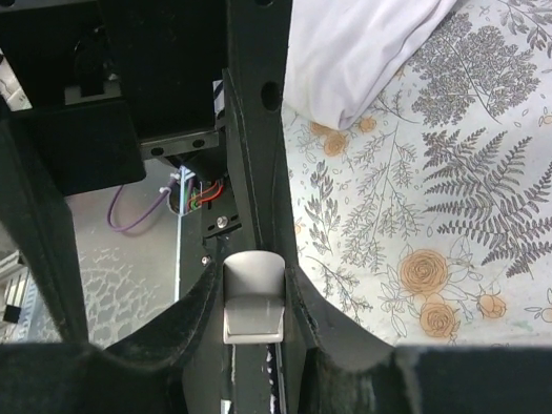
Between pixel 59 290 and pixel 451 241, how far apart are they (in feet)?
0.984

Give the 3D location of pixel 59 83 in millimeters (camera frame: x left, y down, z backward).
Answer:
(84, -48, -156)

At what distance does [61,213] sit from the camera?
0.162 meters

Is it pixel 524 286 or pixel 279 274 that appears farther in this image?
pixel 524 286

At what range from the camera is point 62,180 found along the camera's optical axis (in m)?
0.176

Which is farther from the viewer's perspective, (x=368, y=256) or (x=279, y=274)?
(x=368, y=256)

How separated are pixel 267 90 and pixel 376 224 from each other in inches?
10.48

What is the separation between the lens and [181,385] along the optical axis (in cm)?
6.1

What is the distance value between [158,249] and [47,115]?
0.414 meters

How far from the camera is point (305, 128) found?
49.2 centimetres

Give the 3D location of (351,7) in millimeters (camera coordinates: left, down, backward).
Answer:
(-91, -242, -510)

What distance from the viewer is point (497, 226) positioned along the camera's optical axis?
1.076 ft

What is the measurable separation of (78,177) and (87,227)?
1.815ft

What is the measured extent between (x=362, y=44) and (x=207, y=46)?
14.62 inches

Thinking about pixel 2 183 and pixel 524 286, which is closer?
pixel 2 183

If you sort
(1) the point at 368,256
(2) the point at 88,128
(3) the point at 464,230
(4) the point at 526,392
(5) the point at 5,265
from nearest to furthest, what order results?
(4) the point at 526,392, (2) the point at 88,128, (3) the point at 464,230, (1) the point at 368,256, (5) the point at 5,265

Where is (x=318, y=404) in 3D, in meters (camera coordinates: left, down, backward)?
(-0.007, 0.033, -0.067)

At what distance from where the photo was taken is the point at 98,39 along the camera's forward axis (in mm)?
149

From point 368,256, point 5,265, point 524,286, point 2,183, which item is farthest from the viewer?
point 5,265

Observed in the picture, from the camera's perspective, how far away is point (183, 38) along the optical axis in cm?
14.5

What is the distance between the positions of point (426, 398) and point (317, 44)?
1.732 feet

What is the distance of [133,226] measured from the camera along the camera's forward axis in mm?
602

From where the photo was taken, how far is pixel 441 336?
0.315m
